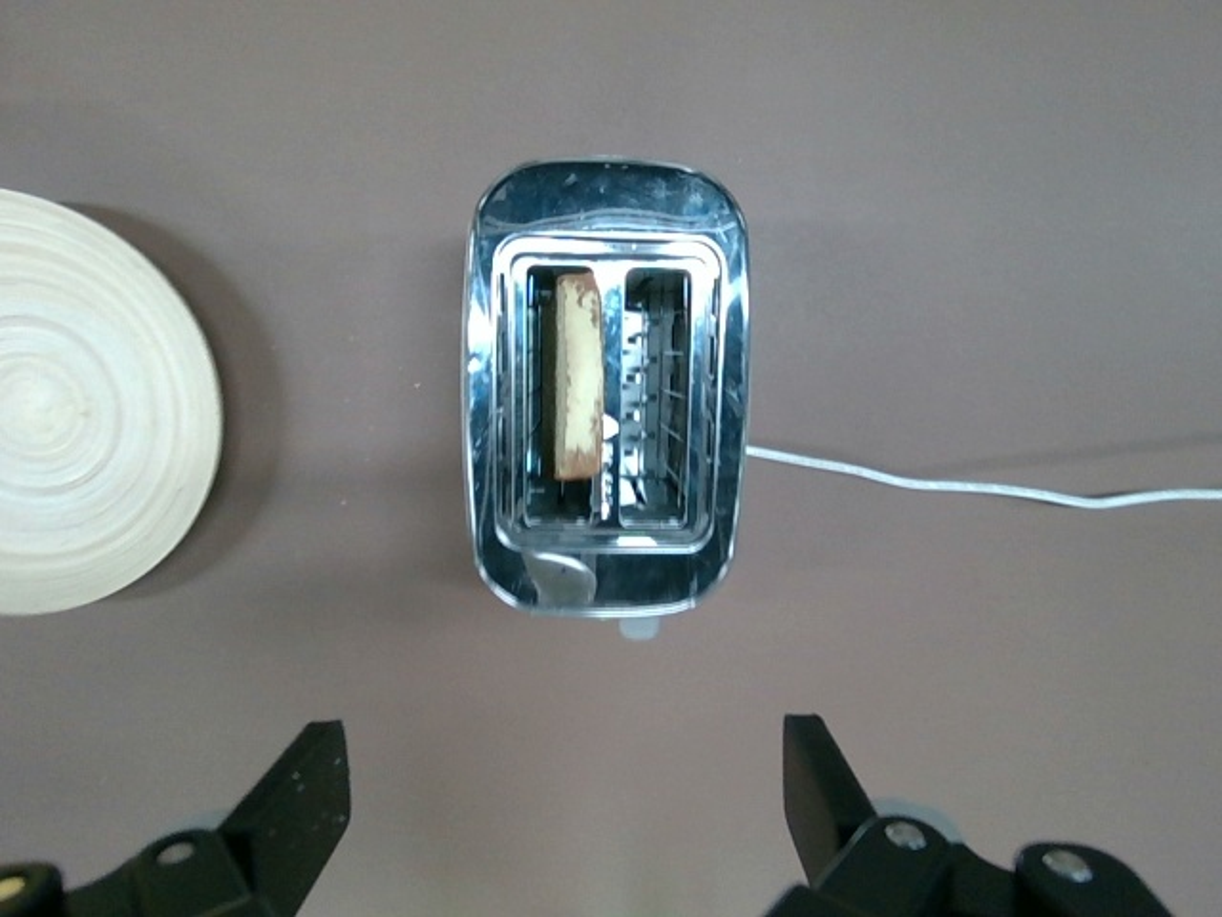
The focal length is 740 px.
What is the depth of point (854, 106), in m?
0.552
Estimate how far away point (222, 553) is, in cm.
58.2
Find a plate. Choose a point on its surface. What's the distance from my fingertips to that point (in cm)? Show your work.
Where the fingertips would meet: at (566, 730), depth ≈ 16.4 cm
Plate: at (107, 371), depth ≈ 54.5 cm
Forward = object depth − fingertip depth = 54.5 − 16.4 = 38.1 cm
Right of the fingertips ≈ -36.7 cm
Down from the fingertips ≈ -12.7 cm
Total distance = √(forward² + right² + down²) = √(38.1² + (-36.7)² + (-12.7)²) = 54.4 cm
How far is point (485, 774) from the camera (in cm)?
61.5
